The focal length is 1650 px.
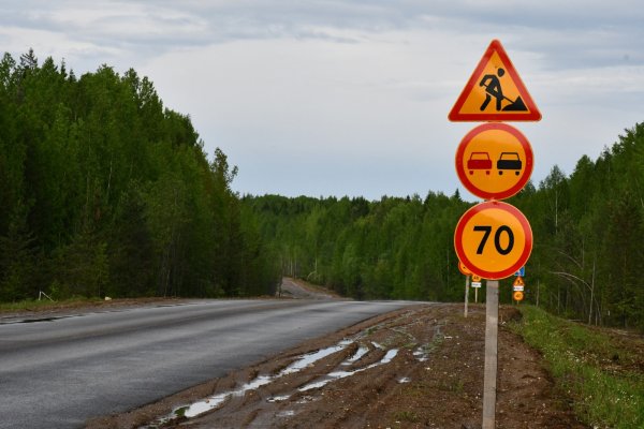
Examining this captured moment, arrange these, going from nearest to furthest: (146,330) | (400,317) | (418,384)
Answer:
(418,384), (146,330), (400,317)

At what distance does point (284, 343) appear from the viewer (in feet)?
107

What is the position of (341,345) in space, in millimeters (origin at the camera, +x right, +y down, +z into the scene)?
(397, 2630, 32937)

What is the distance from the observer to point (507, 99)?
1250 cm

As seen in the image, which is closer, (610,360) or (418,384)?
(418,384)

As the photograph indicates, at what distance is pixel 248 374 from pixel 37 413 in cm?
725

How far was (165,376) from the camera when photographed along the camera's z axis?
22.4 metres

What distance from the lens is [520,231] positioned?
11930mm

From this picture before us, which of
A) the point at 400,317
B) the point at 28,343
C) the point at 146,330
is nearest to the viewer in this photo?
the point at 28,343

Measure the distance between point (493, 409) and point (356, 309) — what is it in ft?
163

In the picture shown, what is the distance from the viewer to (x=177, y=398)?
19.2m

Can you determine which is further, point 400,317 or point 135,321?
point 400,317

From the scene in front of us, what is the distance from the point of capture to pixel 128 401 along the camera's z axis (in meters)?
18.4

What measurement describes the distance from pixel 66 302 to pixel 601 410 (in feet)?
129

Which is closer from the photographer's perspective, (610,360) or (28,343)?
(28,343)

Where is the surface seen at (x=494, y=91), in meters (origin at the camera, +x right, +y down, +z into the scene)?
(1.31, -0.94, 12.56)

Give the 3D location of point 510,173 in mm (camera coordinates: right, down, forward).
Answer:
(1387, -304, 12125)

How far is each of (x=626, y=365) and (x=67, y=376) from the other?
1899 centimetres

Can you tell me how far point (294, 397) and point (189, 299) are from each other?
49.8 meters

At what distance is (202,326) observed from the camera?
38562 mm

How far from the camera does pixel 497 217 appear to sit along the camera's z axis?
12055 mm

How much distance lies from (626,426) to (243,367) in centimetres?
977

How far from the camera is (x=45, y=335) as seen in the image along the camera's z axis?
104ft
